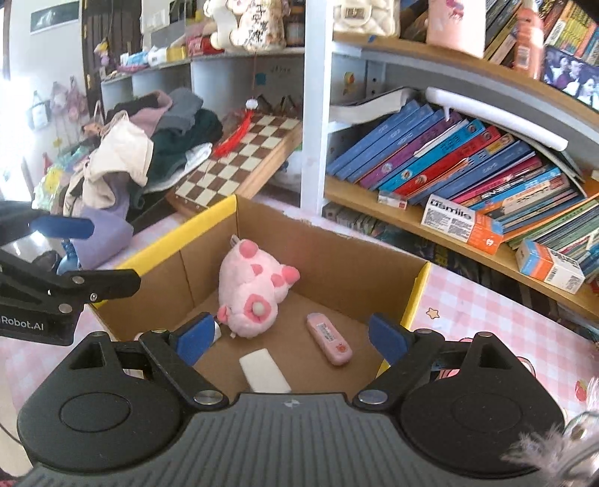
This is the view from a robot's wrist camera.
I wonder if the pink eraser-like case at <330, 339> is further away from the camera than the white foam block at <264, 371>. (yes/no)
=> Yes.
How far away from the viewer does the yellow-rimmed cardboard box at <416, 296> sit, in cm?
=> Approx. 21.0 centimeters.
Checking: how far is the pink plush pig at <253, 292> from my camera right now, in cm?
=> Approx. 28.7 centimeters.
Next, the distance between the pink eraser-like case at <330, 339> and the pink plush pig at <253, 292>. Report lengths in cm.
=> Approx. 9.7 centimeters.
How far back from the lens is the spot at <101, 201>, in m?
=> Approx. 0.436 meters.
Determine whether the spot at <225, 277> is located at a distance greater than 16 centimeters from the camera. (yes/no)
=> Yes.
